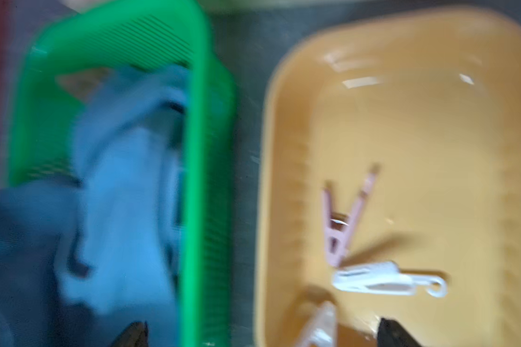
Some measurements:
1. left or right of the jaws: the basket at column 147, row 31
left
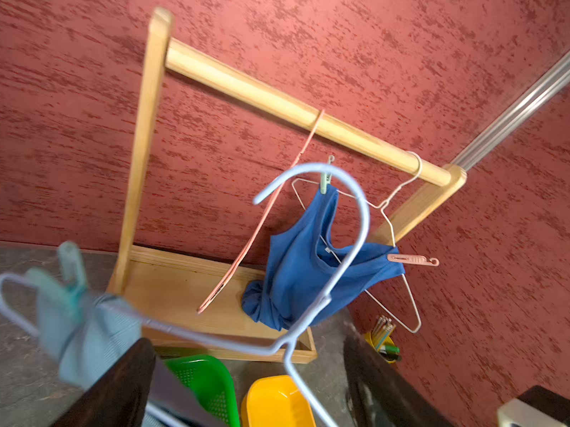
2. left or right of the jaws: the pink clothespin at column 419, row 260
right
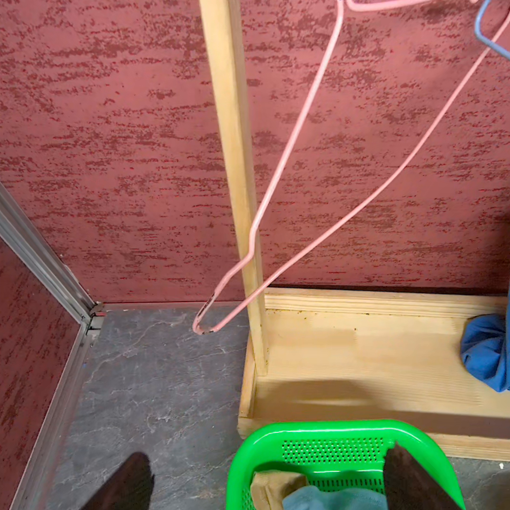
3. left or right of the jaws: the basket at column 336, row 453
right
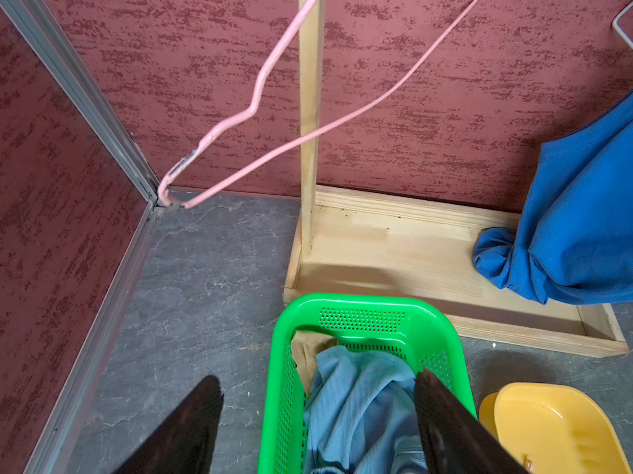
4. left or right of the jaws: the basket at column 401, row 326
right
